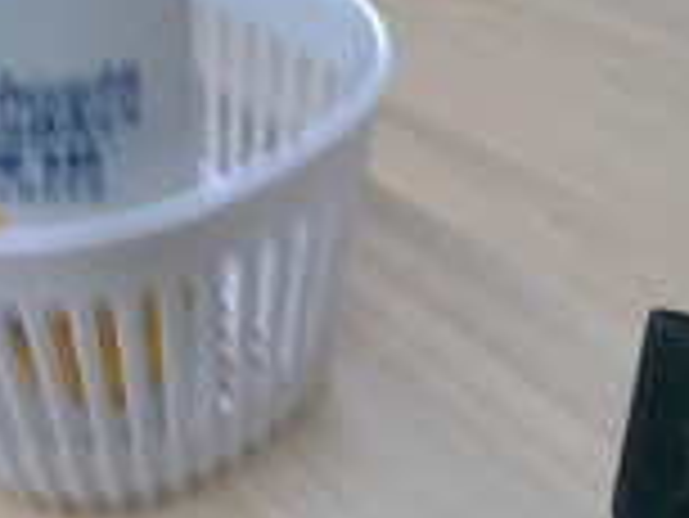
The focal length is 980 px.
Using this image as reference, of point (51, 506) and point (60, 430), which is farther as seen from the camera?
point (51, 506)

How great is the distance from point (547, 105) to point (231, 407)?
174 millimetres

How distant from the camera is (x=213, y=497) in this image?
23.4 cm

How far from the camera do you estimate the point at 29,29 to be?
0.157 m

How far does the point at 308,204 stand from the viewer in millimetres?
178

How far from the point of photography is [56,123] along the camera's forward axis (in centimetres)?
16.8

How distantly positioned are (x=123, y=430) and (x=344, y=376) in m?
0.074

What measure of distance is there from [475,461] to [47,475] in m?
0.103

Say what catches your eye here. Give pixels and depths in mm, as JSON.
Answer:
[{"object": "basket", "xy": [56, 344], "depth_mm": 177}]

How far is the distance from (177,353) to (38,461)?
1.87 inches

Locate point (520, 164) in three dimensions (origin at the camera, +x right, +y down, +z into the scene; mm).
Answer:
(51, -29, 322)

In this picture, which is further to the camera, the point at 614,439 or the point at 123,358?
the point at 614,439

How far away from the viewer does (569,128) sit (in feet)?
1.095

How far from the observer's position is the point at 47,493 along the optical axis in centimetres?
21.8

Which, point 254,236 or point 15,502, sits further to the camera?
point 15,502

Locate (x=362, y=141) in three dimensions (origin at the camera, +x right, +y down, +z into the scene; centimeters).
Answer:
(0.2, -2.1, 18.3)

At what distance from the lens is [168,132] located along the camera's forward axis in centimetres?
18.4

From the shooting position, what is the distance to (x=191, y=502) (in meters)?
0.233
